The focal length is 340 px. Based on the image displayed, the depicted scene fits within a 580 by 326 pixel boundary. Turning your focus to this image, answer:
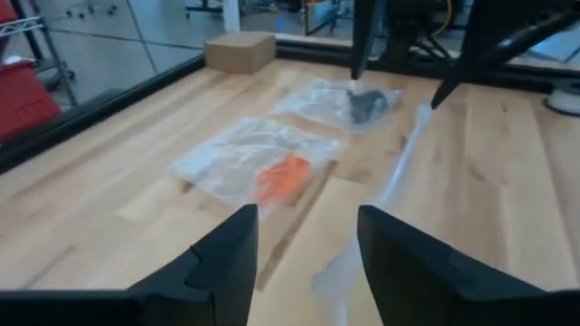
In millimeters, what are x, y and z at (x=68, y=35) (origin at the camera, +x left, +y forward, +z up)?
(2552, 3794, 1476)

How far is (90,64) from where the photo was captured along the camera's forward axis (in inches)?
117.90

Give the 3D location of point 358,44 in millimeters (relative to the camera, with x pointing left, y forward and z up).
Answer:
(-43, 219, 76)

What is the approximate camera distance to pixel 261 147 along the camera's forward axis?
43.1cm

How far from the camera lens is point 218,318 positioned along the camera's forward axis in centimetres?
6.2

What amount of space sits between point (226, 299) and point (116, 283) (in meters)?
0.25

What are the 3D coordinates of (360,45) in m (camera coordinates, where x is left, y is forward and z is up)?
(-0.045, 0.218, 0.075)

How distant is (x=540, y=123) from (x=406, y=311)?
52.3 centimetres

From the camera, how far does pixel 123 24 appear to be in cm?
414.4

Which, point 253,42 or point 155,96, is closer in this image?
point 155,96

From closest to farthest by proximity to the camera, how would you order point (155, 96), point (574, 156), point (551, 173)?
point (551, 173)
point (574, 156)
point (155, 96)

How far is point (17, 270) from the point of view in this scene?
278 millimetres

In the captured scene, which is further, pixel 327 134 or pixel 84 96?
pixel 84 96

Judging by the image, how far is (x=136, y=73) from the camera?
2751mm

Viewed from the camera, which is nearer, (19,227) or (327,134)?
(19,227)

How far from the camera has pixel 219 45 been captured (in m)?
0.65

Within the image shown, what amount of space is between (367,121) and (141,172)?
0.998ft

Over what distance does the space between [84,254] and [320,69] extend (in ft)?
1.70

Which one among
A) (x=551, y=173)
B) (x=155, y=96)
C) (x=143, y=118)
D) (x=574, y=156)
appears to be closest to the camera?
(x=551, y=173)

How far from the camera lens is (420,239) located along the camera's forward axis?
0.08 m

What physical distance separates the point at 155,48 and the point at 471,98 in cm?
339.4

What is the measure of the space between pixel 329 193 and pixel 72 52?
149.90 inches

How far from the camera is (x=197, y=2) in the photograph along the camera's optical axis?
4524 millimetres
